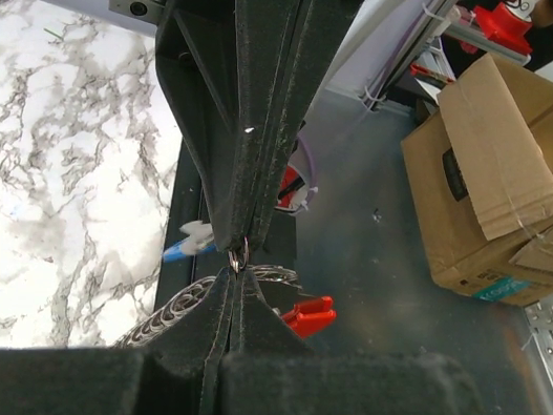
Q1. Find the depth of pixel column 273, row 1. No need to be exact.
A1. About 11 centimetres.

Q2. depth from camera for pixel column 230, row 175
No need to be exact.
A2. It's roughly 12 centimetres from the lens.

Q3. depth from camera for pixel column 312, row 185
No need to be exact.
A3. The depth is 60 centimetres.

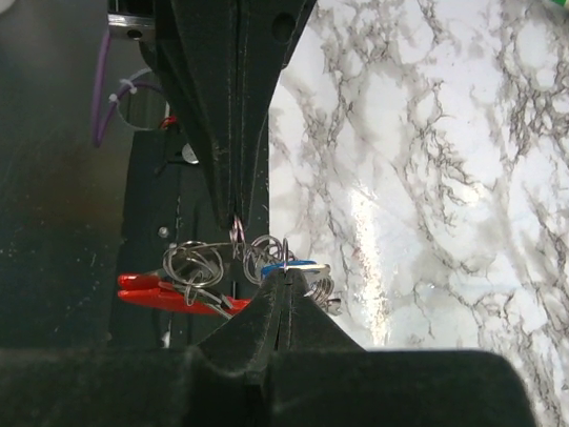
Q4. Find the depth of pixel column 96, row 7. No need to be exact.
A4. About 61 centimetres.

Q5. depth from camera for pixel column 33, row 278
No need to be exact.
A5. It's roughly 45 centimetres from the lens.

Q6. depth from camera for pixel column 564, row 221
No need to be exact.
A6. The depth is 43 centimetres.

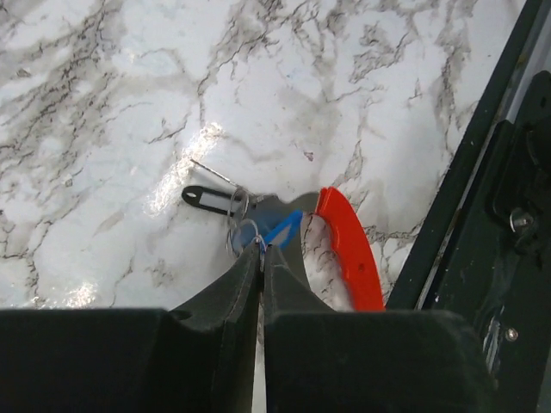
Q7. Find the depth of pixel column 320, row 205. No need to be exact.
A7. About 23 centimetres.

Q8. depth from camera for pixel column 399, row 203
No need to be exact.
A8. It's roughly 27 centimetres from the lens.

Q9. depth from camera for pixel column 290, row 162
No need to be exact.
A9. The depth is 24 centimetres.

